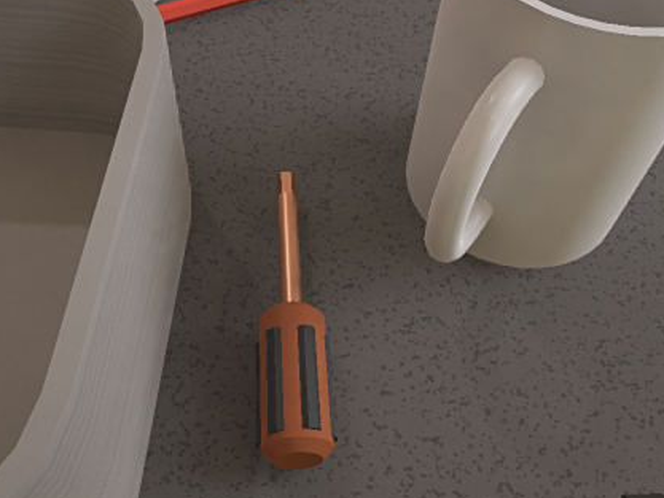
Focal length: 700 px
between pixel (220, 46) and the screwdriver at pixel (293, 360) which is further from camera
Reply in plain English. Between the screwdriver at pixel (293, 360) and pixel (220, 46), the one that lies farther from the camera is pixel (220, 46).
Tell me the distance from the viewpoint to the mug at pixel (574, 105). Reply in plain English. The camera sees the mug at pixel (574, 105) at a depth of 179 millimeters.
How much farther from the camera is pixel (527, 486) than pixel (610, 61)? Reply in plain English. The front-to-back separation from pixel (610, 61) back to pixel (527, 486) is 25 millimeters.
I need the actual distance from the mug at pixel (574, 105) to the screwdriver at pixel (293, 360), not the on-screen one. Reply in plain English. The estimated distance from the screwdriver at pixel (293, 360) to the mug at pixel (574, 105) is 99 millimeters.
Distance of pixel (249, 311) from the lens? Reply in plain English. The camera's distance to pixel (249, 311) comes out to 220 millimeters.
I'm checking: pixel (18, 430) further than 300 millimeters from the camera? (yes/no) no
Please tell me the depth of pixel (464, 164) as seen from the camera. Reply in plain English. In camera coordinates, pixel (464, 164) has a depth of 166 millimeters.
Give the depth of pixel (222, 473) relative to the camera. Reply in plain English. The camera sees pixel (222, 473) at a depth of 189 millimeters.
